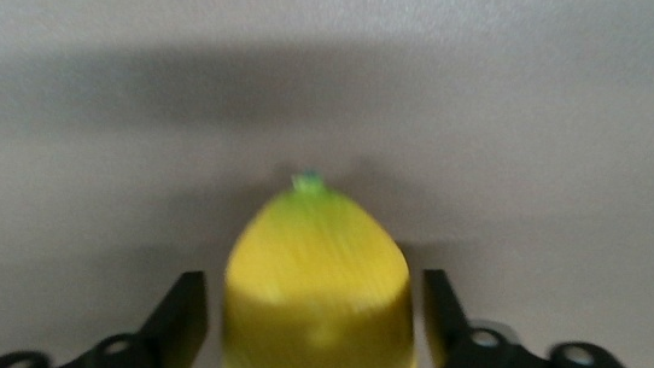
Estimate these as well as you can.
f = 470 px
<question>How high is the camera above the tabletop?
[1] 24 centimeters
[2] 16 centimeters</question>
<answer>2</answer>
